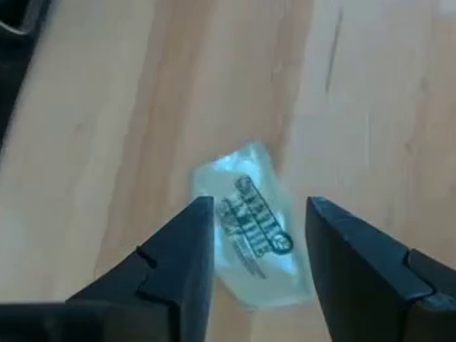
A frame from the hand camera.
The TCP, moving up or down in the tool frame to center on the crinkled green-and-white packet, needs to go 2.9cm down.
The picture puts the crinkled green-and-white packet at a depth of 14.4cm.
